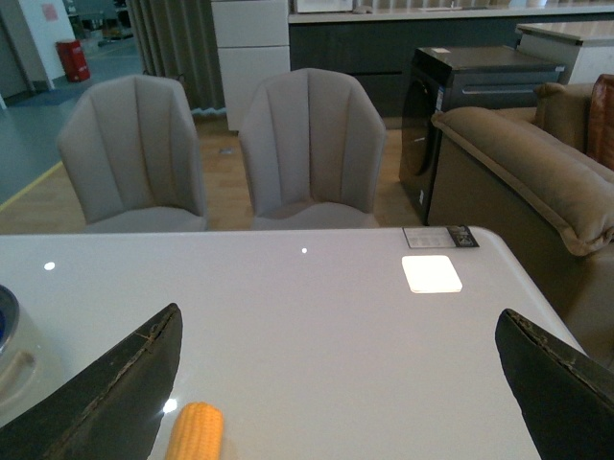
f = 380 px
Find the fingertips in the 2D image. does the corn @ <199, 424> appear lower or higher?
lower
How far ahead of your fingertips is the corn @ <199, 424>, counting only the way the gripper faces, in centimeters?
16.0 cm
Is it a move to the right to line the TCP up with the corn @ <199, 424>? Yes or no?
no
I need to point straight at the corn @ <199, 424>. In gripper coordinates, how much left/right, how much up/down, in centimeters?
left by 11.8 cm, down by 28.9 cm
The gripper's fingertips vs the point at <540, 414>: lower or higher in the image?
higher
